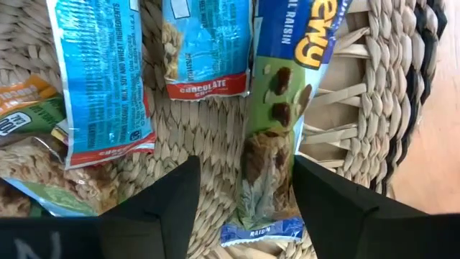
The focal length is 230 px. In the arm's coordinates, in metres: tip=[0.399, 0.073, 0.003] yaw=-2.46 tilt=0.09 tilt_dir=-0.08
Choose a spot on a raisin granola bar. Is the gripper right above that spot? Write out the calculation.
Raisin granola bar: pixel (269, 155)
Spot straight below the gripper: (251, 167)
Offset right in the picture: about 0.006 m
Offset up in the picture: about 0.014 m
Picture right, in the arm's axes = (cos(yaw), sin(yaw)) = (cos(-2.46), sin(-2.46)) = (-0.777, -0.630)
Picture up, in the arm's axes = (-sin(yaw), cos(yaw)) = (0.630, -0.777)
Move = offset right * picture right + offset up * picture up = 0.006 * (-0.777, -0.630) + 0.014 * (0.630, -0.777) = (0.004, -0.015) m
Target = tip + move = (0.399, 0.073) + (0.004, -0.015) = (0.403, 0.058) m
Length of the move = sqrt(0.004^2 + (-0.015)^2) = 0.016 m
Lined up (within 0.02 m)? 0.016 < 0.02, so yes
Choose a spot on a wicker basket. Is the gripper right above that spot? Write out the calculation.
Wicker basket: pixel (374, 93)
Spot straight below the gripper: (251, 167)
Offset right in the picture: about 0.053 m
Offset up in the picture: about 0.035 m
Picture right, in the arm's axes = (cos(yaw), sin(yaw)) = (cos(-2.46), sin(-2.46)) = (-0.777, -0.630)
Picture up, in the arm's axes = (-sin(yaw), cos(yaw)) = (0.630, -0.777)
Move = offset right * picture right + offset up * picture up = 0.053 * (-0.777, -0.630) + 0.035 * (0.630, -0.777) = (-0.019, -0.061) m
Target = tip + move = (0.399, 0.073) + (-0.019, -0.061) = (0.380, 0.012) m
Length of the move = sqrt((-0.019)^2 + (-0.061)^2) = 0.064 m
Lined up (within 0.02 m)? 0.064 >= 0.02, so no
